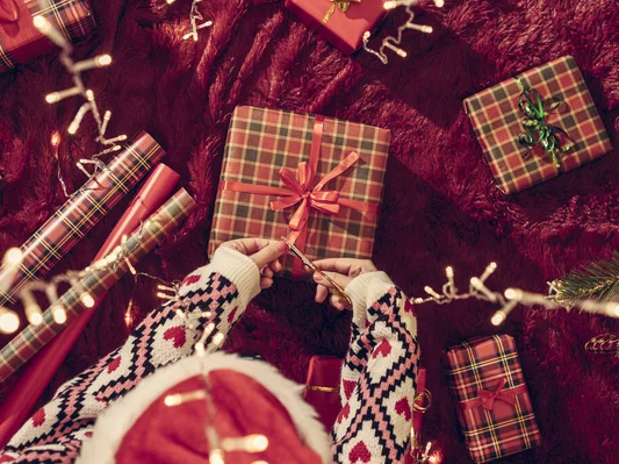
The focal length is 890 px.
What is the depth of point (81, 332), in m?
1.617
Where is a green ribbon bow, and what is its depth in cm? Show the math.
Position in the image: (541, 125)
Edges: (518, 78), (562, 171)
Apparent size = sqrt((562 - 518)^2 + (171 - 78)^2) = 103 px
Actual size ≈ 18.2 cm
Distance = focal length * actual size / apparent size = 890 * 18.2 / 103 = 157.3 cm
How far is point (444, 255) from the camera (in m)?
1.642
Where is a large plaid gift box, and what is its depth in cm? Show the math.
Position in the image: (301, 184)
Edges: (222, 175), (380, 191)
Apparent size = sqrt((380 - 222)^2 + (191 - 175)^2) = 159 px
Actual size ≈ 27.3 cm
Distance = focal length * actual size / apparent size = 890 * 27.3 / 159 = 152.8 cm
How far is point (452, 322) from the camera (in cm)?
164.3
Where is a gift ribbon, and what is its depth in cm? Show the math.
Position in the image: (307, 191)
Edges: (272, 209), (359, 158)
Apparent size = sqrt((359 - 272)^2 + (209 - 158)^2) = 101 px
Actual size ≈ 17.2 cm
Distance = focal length * actual size / apparent size = 890 * 17.2 / 101 = 151.6 cm
